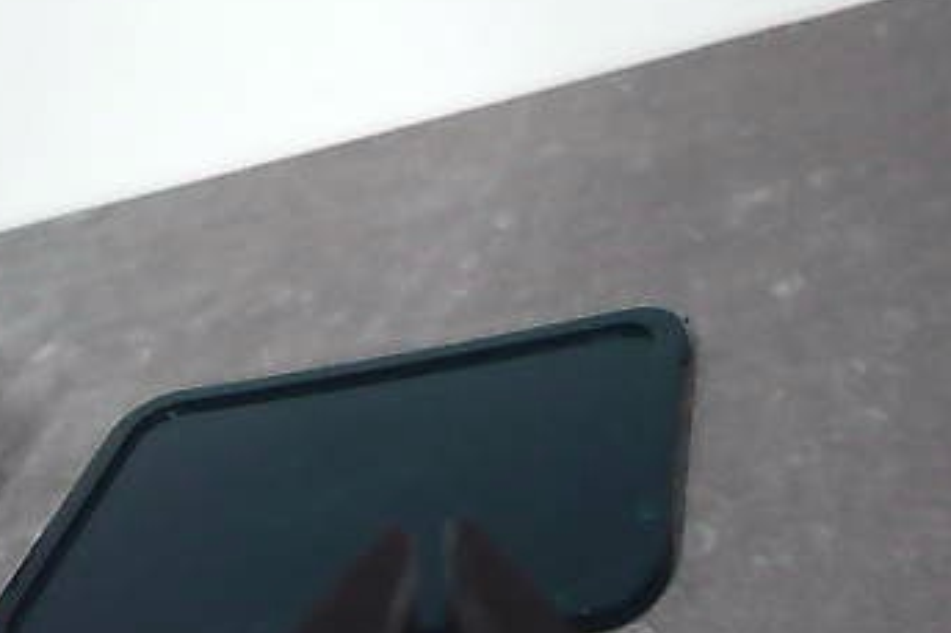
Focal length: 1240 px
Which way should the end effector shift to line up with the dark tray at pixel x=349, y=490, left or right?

left

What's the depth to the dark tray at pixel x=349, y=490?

~0.475 m

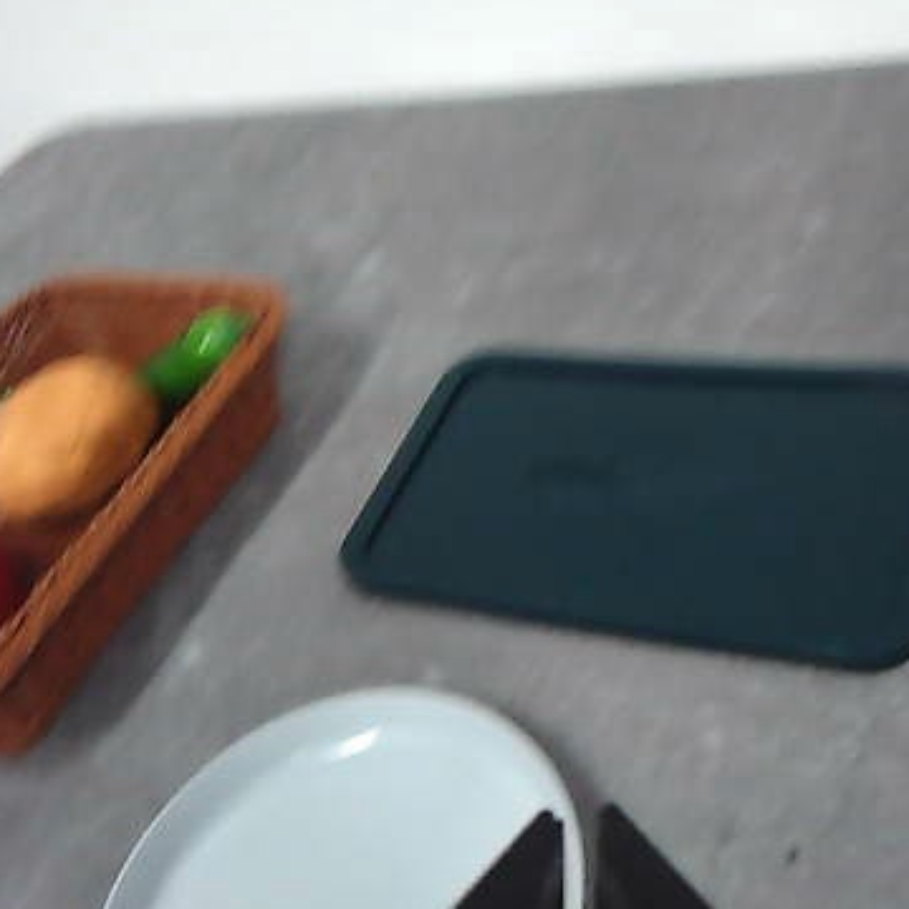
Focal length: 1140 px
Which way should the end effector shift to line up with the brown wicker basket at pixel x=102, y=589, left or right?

left

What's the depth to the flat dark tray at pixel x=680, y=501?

~0.500 m

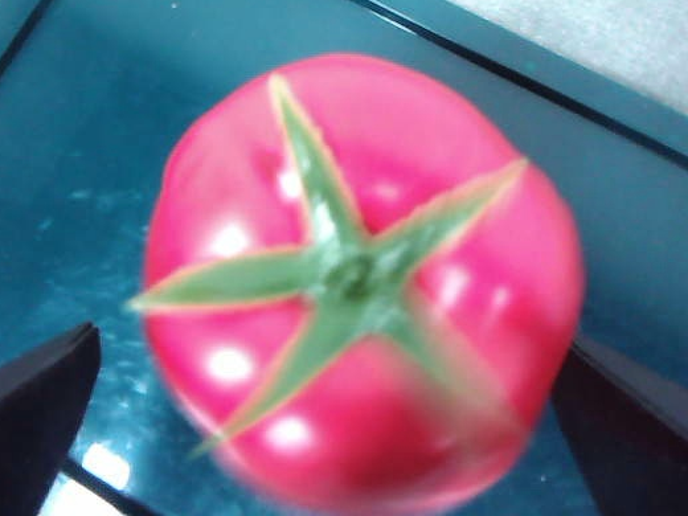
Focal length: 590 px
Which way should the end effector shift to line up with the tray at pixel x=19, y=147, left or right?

left

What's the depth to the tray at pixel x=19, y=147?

~0.160 m

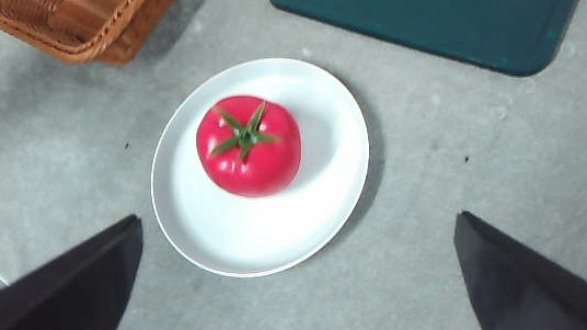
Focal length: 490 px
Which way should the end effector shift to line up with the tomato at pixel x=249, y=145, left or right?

left

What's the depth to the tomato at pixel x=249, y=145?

~0.357 m

